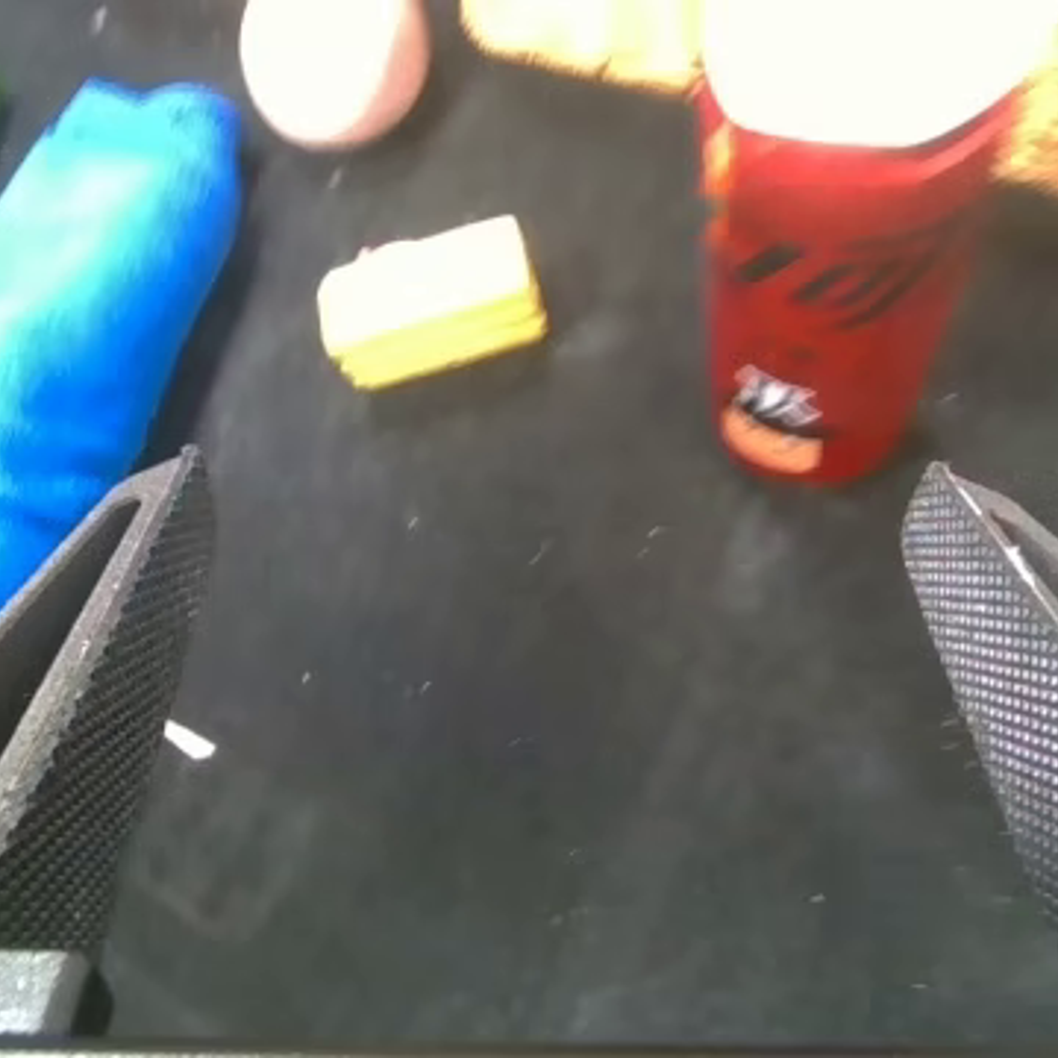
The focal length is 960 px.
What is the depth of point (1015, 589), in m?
0.100
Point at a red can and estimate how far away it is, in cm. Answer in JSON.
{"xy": [841, 221], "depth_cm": 16.4}
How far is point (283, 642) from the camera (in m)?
0.305
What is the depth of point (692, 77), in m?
0.322
